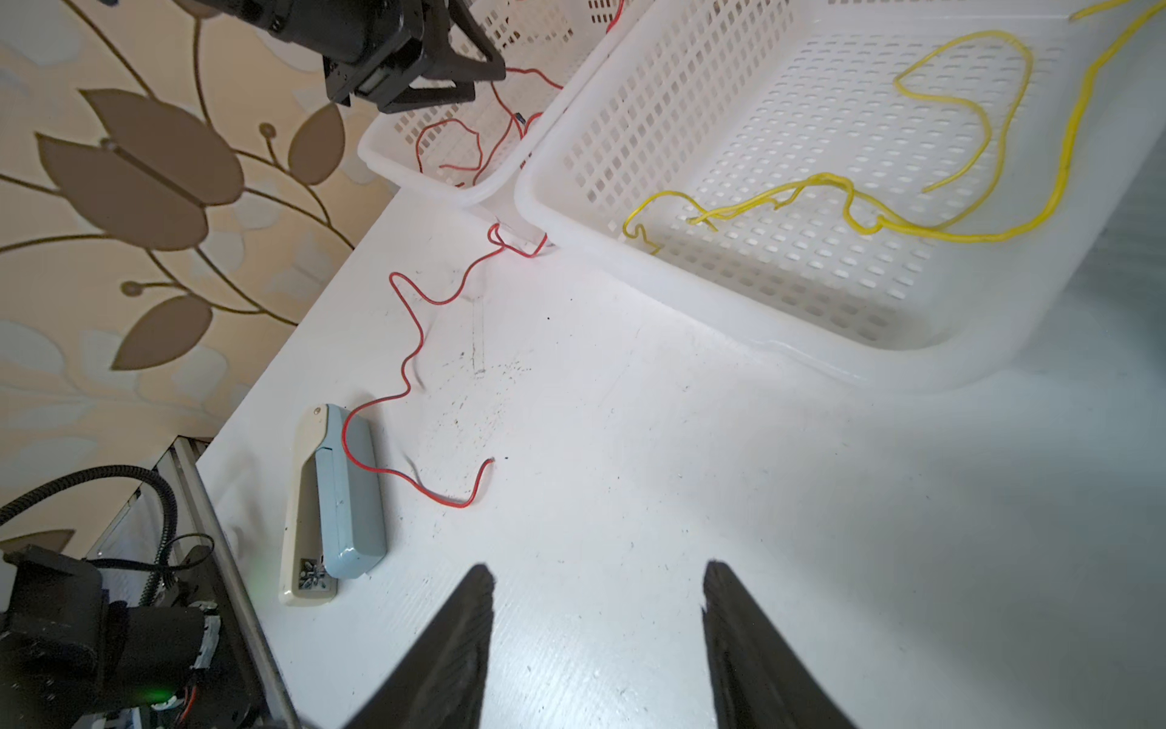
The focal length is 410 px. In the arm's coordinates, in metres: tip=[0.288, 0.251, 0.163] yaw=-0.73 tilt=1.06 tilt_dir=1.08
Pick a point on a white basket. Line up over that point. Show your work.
White basket: at (743, 95)
Going straight down, the gripper lands at: (709, 604)
Error right in the picture: about 0.085 m
Error up in the picture: about 0.349 m
Picture right, in the arm's axes = (cos(yaw), sin(yaw)) = (cos(-0.73), sin(-0.73)) = (0.745, -0.667)
Picture up, in the arm's axes = (-sin(yaw), cos(yaw)) = (0.667, 0.745)
Move = error right * picture right + error up * picture up = 0.085 * (0.745, -0.667) + 0.349 * (0.667, 0.745) = (0.296, 0.203) m
Target = tip + move = (0.288, 0.251) + (0.296, 0.203) = (0.584, 0.454) m
Distance to move = sqrt(0.296^2 + 0.203^2) = 0.359 m
Lined up already (within 0.02 m)? 0.359 >= 0.02, so no
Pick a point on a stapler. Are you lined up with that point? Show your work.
Stapler: at (334, 530)
Going straight down, the gripper lands at: (709, 604)
Error right in the picture: about -0.266 m
Error up in the picture: about 0.049 m
Picture right, in the arm's axes = (cos(yaw), sin(yaw)) = (cos(-0.73), sin(-0.73)) = (0.745, -0.667)
Picture up, in the arm's axes = (-sin(yaw), cos(yaw)) = (0.667, 0.745)
Move = error right * picture right + error up * picture up = -0.266 * (0.745, -0.667) + 0.049 * (0.667, 0.745) = (-0.165, 0.214) m
Target = tip + move = (0.288, 0.251) + (-0.165, 0.214) = (0.123, 0.465) m
Distance to move = sqrt((-0.165)^2 + 0.214^2) = 0.270 m
Lined up (within 0.02 m)? 0.270 >= 0.02, so no
